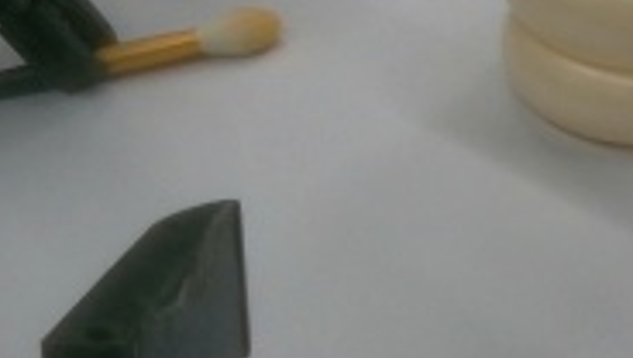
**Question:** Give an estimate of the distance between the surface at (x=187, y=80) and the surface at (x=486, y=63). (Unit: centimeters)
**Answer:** Just about 12.9 centimeters.

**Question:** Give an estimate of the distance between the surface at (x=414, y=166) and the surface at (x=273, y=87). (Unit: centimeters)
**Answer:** Just about 8.2 centimeters.

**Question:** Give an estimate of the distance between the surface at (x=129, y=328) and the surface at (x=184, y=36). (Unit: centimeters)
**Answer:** Just about 28.5 centimeters.

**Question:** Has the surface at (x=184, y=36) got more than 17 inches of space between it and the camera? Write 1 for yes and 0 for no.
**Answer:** 0

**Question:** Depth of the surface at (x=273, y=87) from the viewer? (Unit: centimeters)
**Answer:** About 32.2 centimeters from the camera.

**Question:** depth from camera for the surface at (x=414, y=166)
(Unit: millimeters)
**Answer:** I'd say 269 millimeters.

